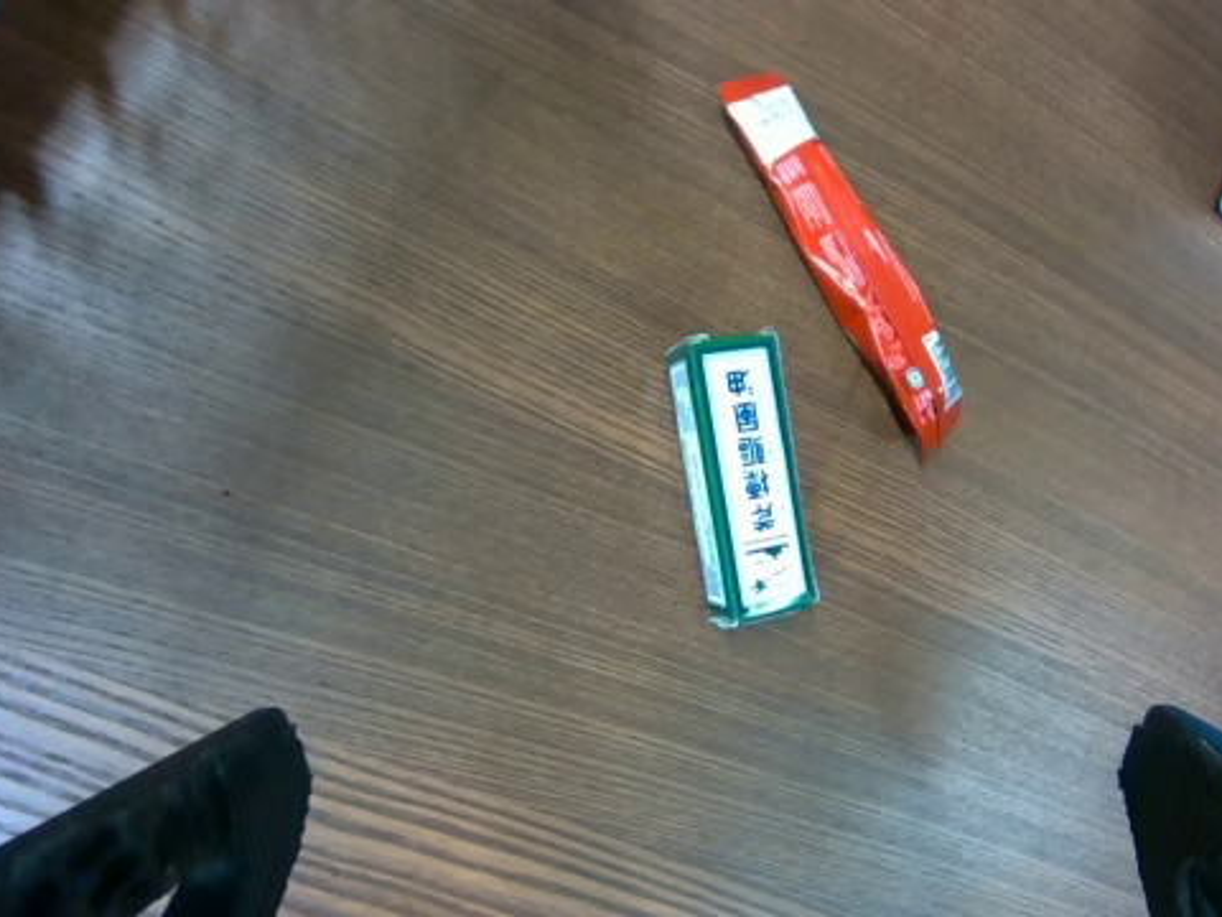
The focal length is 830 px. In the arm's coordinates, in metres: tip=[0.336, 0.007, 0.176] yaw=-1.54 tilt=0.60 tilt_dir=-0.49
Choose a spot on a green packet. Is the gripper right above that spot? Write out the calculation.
Green packet: pixel (726, 373)
Where the gripper would land: (531, 591)
Offset right in the image: about 0.058 m
Offset up in the image: about 0.072 m
Image right, in the arm's axes = (cos(yaw), sin(yaw)) = (cos(-1.54), sin(-1.54)) = (0.031, -1.000)
Image up, in the arm's axes = (-sin(yaw), cos(yaw)) = (1.000, 0.031)
Move = offset right * image right + offset up * image up = 0.058 * (0.031, -1.000) + 0.072 * (1.000, 0.031) = (0.074, -0.056) m
Goal = tip + move = (0.336, 0.007) + (0.074, -0.056) = (0.410, -0.049) m
Length of the move = sqrt(0.074^2 + (-0.056)^2) = 0.093 m
Lined up (within 0.02 m)? 0.093 >= 0.02, so no
